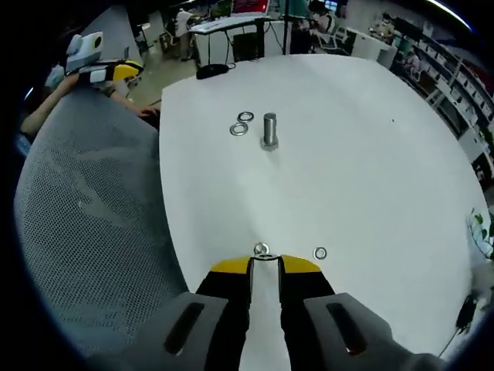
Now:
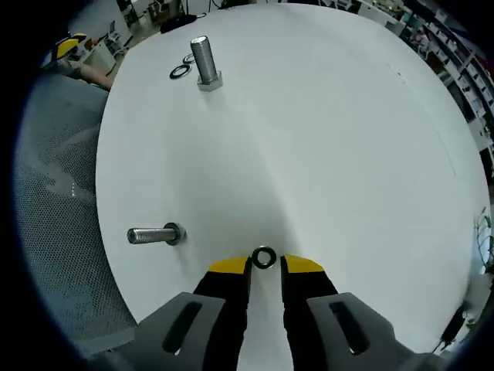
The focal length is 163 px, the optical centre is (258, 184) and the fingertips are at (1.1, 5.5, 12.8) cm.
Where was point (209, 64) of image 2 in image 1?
[273, 133]
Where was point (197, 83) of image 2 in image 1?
[259, 143]
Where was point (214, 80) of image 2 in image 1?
[274, 144]
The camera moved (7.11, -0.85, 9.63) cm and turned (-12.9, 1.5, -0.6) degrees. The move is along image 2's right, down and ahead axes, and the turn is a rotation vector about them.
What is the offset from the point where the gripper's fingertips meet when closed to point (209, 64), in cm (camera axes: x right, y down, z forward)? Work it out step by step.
Match in image 1: (273, 133)
Lens distortion: too large to triangulate
Depth ≈ 13.5 cm
Right of the camera ≈ -5.3 cm
Down from the camera ≈ -12.9 cm
From the fingertips = (right, down, depth) - fingertips = (-5.3, -12.9, 13.5) - (1.1, 5.5, 12.8) = (-6.4, -18.4, 0.7) cm
If I closed now, would that point be between the fingertips? no
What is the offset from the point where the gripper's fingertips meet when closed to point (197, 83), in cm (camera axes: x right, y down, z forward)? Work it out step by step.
Match in image 1: (259, 143)
Lens distortion: too large to triangulate
Depth ≈ 16.2 cm
Right of the camera ≈ -7.5 cm
Down from the camera ≈ -12.3 cm
From the fingertips = (right, down, depth) - fingertips = (-7.5, -12.3, 16.2) - (1.1, 5.5, 12.8) = (-8.6, -17.8, 3.4) cm
If I closed now, would that point be between the fingertips? no
